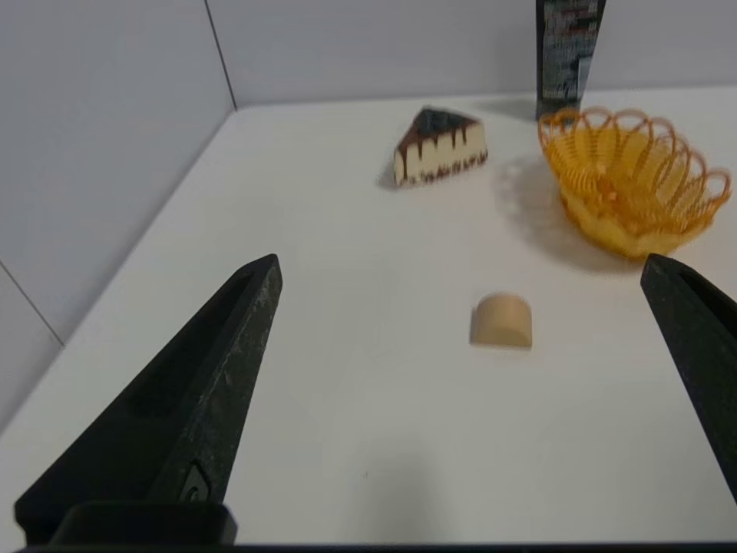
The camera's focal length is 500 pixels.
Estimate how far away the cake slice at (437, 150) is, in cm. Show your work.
True size ≈ 6.6 cm
Edge pixels: (431, 108), (442, 177)
Size in the image = √((442 - 431)² + (177 - 108)²) = 70 px
Depth = focal length × true size / size in the image = 500 × 6.6 / 70 = 47.1 cm
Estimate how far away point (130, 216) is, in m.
0.419
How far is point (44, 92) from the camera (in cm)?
32.6
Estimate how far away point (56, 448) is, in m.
0.273
